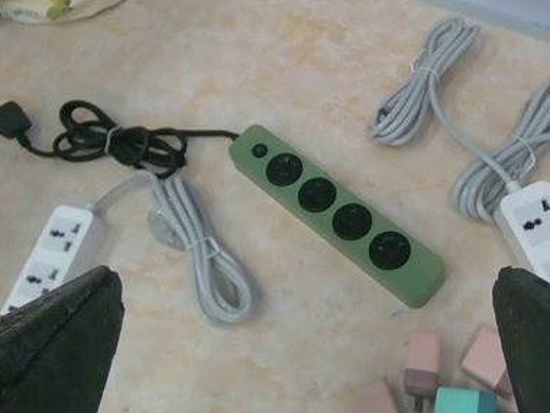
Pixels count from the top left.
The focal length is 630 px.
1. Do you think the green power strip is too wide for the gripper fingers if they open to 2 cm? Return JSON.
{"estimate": true}
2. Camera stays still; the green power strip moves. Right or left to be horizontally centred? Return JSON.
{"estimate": "left"}
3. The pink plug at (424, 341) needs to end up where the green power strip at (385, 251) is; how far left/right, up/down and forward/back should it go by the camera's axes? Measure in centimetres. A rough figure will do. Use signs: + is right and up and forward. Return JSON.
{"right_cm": -3, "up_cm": 7, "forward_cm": 5}
